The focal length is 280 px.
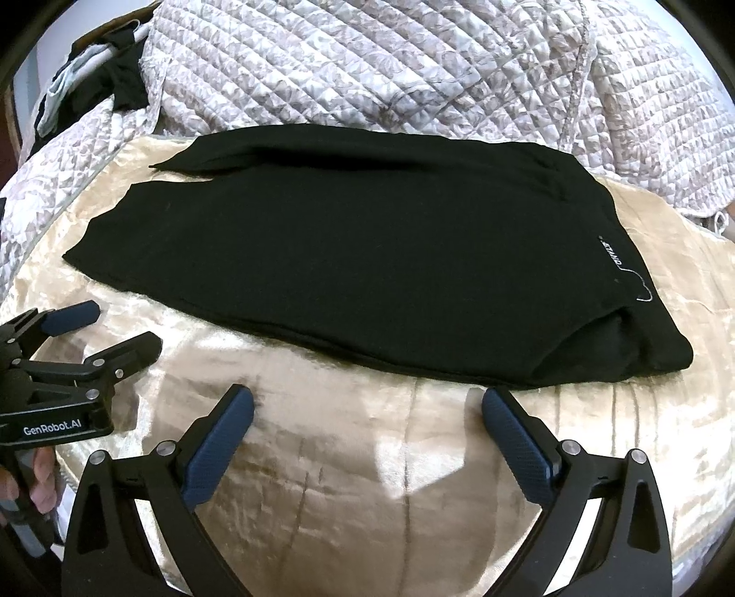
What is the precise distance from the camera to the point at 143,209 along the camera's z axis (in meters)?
0.189

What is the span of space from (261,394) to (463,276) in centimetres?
10.8

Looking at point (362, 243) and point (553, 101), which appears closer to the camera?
point (362, 243)

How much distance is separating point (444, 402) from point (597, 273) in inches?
5.30

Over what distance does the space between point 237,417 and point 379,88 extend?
1.311ft

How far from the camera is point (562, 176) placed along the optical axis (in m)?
0.214

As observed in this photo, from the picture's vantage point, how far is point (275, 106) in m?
0.330

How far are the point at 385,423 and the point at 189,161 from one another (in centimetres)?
35.2

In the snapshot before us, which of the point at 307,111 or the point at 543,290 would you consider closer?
the point at 543,290

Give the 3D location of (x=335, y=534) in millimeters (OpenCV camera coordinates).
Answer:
(-10, 76, 71)

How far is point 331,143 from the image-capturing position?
0.222 metres

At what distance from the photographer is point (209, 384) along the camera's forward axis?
0.355 ft

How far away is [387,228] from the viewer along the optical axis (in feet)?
0.524

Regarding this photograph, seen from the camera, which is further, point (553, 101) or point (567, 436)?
point (553, 101)

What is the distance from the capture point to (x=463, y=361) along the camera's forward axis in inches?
4.19

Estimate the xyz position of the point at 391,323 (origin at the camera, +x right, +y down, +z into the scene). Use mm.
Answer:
(11, 7, 120)

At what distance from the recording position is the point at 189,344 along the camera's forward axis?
122 mm

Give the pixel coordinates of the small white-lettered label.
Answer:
(607, 253)
